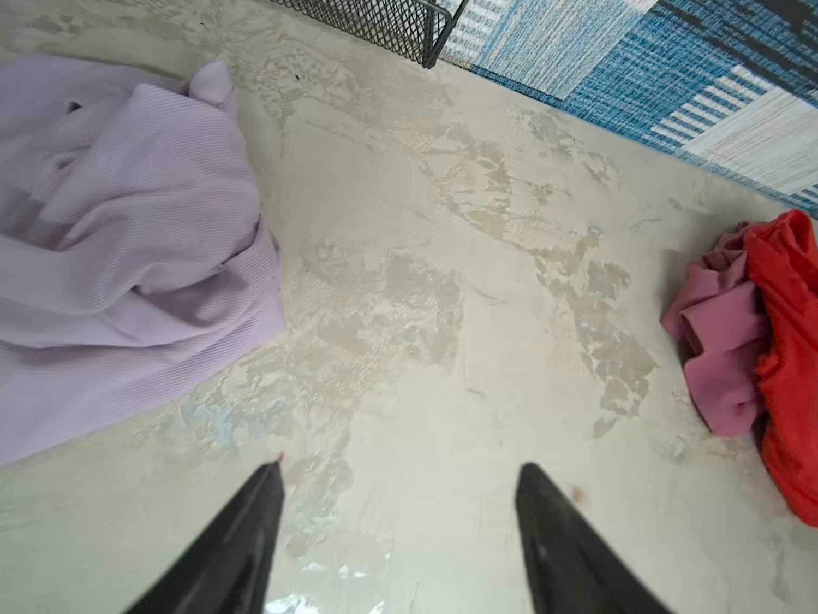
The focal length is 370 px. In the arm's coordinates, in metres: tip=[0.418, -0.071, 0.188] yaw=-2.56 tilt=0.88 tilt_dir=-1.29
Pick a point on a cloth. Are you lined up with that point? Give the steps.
Cloth: at (76, 265)
Where the gripper would land if lowered straight down: (308, 451)
Gap right in the image ≈ -0.131 m
Gap up in the image ≈ 0.088 m
Image right, in the arm's axes = (cos(yaw), sin(yaw)) = (cos(-2.56), sin(-2.56)) = (-0.836, -0.549)
Image up, in the arm's axes = (-sin(yaw), cos(yaw)) = (0.549, -0.836)
Move = gap right × image right + gap up × image up = -0.131 × (-0.836, -0.549) + 0.088 × (0.549, -0.836) = (0.158, -0.002) m
Goal = tip + move = (0.418, -0.071) + (0.158, -0.002) = (0.576, -0.073) m
Length of the move = √(0.158² + (-0.002)²) = 0.158 m
Lined up (within 0.02 m)? 0.158 ≥ 0.02, so no
